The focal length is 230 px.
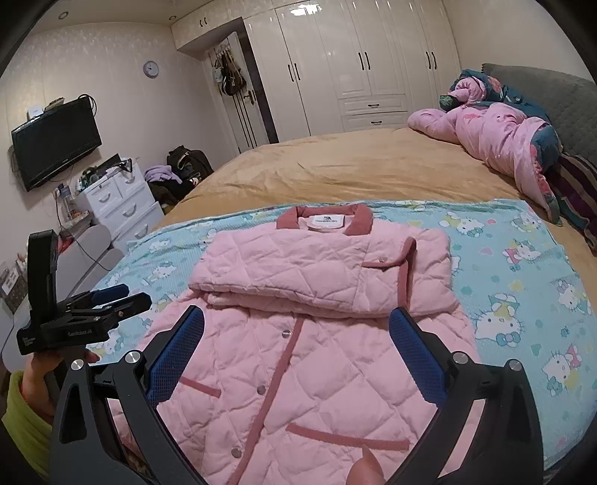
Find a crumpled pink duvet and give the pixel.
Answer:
[496,146]

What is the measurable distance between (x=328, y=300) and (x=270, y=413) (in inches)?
7.07

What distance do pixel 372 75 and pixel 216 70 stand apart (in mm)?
2127

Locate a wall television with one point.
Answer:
(56, 142)

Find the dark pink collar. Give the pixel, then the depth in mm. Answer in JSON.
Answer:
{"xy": [360, 221], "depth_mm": 504}

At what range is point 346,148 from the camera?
119.5cm

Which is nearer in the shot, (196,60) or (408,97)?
(408,97)

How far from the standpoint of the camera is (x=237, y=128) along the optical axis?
3047 mm

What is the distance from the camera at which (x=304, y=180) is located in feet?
2.919

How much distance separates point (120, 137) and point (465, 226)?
246.8 cm

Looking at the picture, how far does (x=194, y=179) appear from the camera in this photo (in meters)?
1.931

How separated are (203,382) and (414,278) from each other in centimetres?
36.1

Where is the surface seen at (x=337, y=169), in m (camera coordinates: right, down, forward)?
(0.173, -0.322, 0.919)

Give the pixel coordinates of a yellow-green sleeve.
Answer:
(26,422)

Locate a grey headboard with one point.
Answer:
(552, 97)

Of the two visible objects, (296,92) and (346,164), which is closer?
(346,164)

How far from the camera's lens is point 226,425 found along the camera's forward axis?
0.706ft

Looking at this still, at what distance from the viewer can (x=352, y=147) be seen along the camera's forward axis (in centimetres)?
119.4

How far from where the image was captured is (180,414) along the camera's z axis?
0.225 metres

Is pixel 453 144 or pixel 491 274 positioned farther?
pixel 453 144

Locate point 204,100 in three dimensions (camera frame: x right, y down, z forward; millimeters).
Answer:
(-1340, -2104, 2647)

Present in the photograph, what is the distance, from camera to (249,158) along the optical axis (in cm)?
149.1
